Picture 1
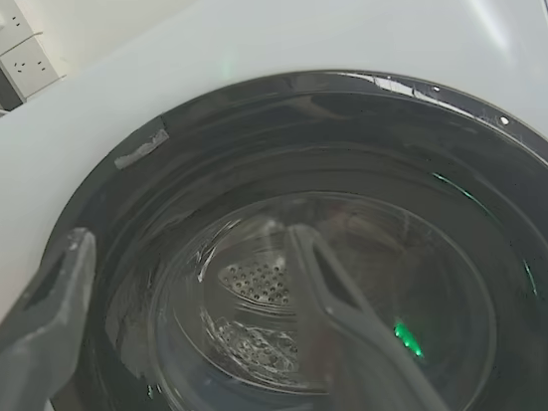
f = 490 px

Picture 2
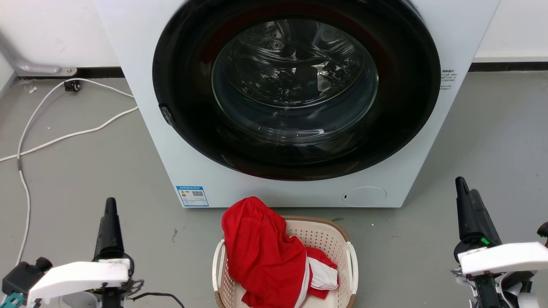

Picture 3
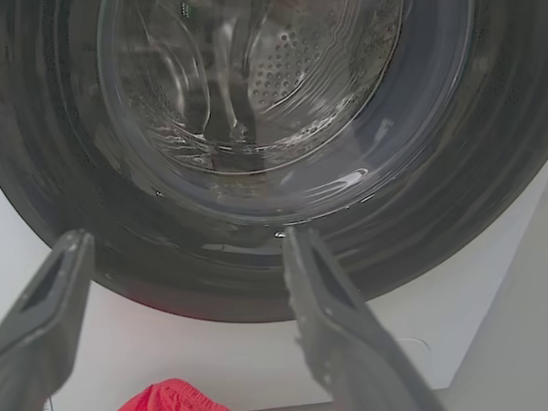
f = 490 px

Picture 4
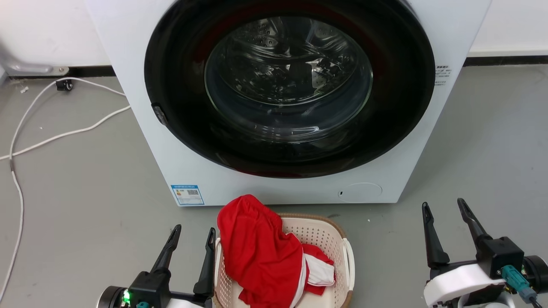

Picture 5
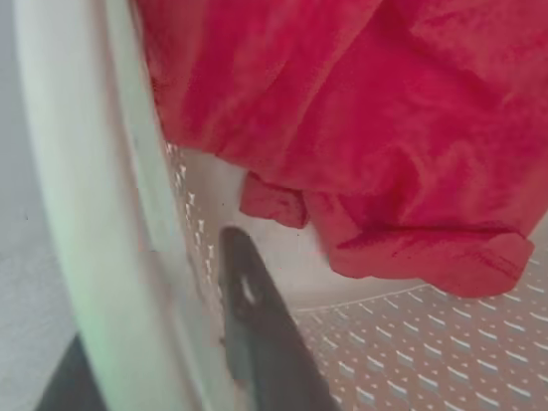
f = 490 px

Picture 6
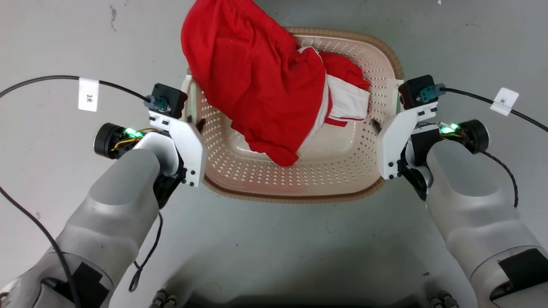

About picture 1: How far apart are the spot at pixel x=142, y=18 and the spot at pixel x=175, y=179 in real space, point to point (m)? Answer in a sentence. The actual distance between the spot at pixel x=142, y=18 and the spot at pixel x=175, y=179 is close to 0.74 meters.
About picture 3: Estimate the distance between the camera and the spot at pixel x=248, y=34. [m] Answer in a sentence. From the lens, the spot at pixel x=248, y=34 is about 0.44 meters away.
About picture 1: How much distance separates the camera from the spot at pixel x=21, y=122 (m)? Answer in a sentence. The scene depth at the spot at pixel x=21, y=122 is 0.38 meters.
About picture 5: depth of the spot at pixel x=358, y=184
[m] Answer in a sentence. The spot at pixel x=358, y=184 has a depth from the camera of 0.22 meters.
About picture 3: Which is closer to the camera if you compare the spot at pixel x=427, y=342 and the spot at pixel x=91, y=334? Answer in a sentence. Of the spot at pixel x=427, y=342 and the spot at pixel x=91, y=334, the one in front from the camera's view is the spot at pixel x=91, y=334.
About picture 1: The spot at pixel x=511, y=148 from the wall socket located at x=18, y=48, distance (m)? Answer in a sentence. Measured in 3D, the distance from the spot at pixel x=511, y=148 to the wall socket located at x=18, y=48 is 0.99 meters.
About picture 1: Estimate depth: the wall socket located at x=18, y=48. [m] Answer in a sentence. The camera sees the wall socket located at x=18, y=48 at a depth of 0.99 meters.
